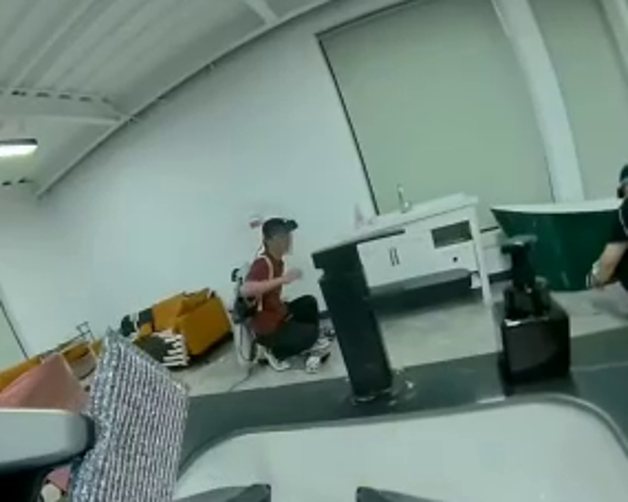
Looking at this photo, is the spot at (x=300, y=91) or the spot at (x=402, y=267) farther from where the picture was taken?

the spot at (x=300, y=91)

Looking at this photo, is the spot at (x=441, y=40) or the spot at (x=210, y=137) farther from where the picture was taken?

the spot at (x=210, y=137)

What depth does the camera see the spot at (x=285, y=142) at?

9.9 feet

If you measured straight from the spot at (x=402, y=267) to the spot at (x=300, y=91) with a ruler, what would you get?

5.8 feet

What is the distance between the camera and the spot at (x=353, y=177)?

9.6 feet

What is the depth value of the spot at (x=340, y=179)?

9.7 feet

